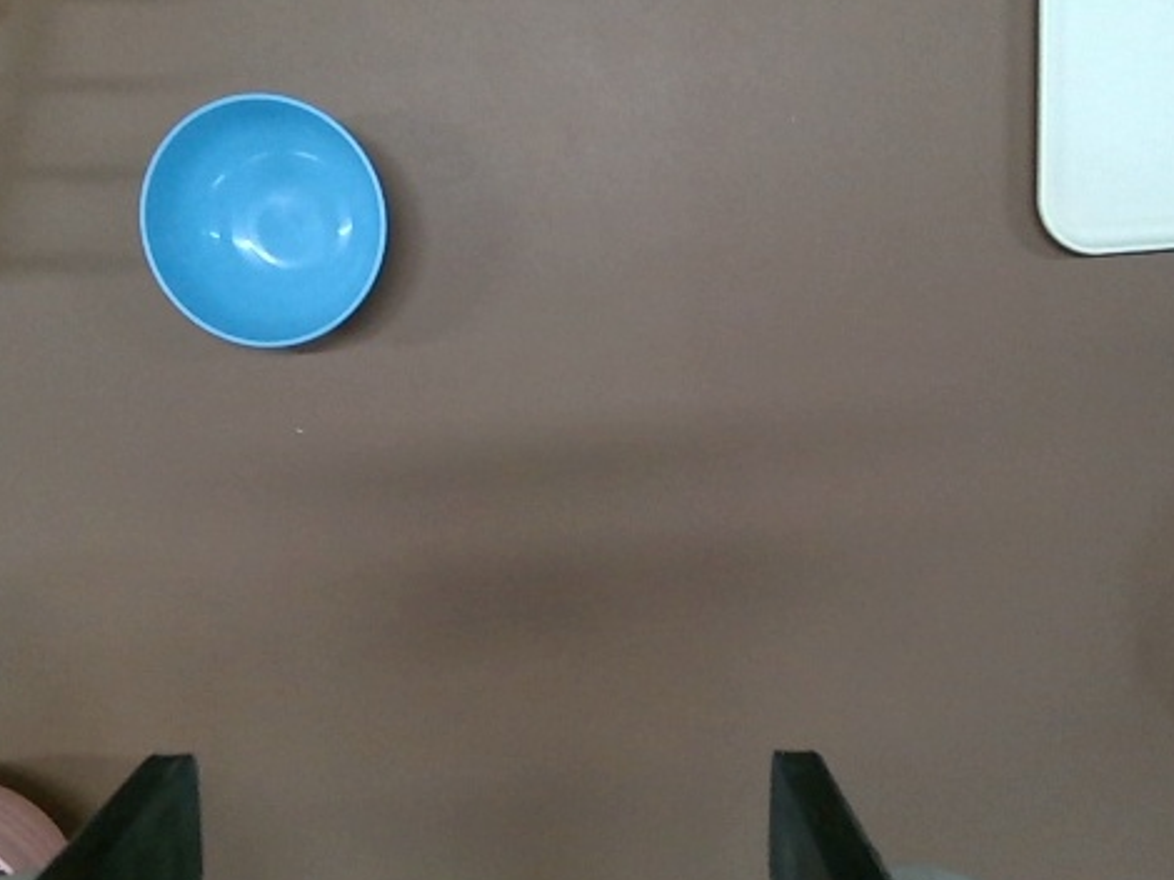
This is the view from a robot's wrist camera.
1. Is the blue bowl seen at 261,193 most distant from the right or left edge of the photo?
right
2. If I push the blue bowl seen at 261,193 from its right side, will it move toward the centre or away from the centre of the photo?
away from the centre
